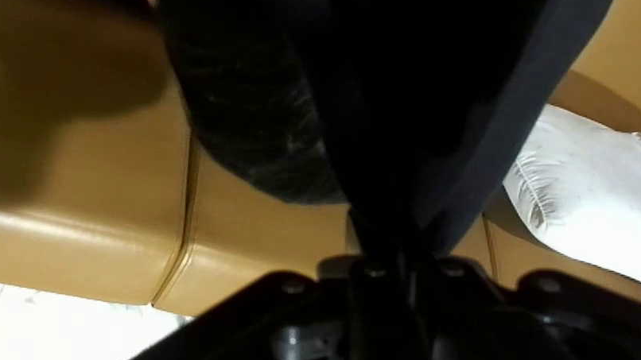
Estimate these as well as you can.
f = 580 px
Relative to the camera, the surface at (636, 307) sits at a depth of 4.6 inches.
The surface at (592, 231) has a depth from the camera of 40.4 inches.
Of the surface at (102, 156) and the surface at (607, 335), the camera is farther from the surface at (102, 156).
The distance between the lens and the surface at (82, 187) is 26.0 inches.
The surface at (223, 220) has a depth from the camera of 30.2 inches.
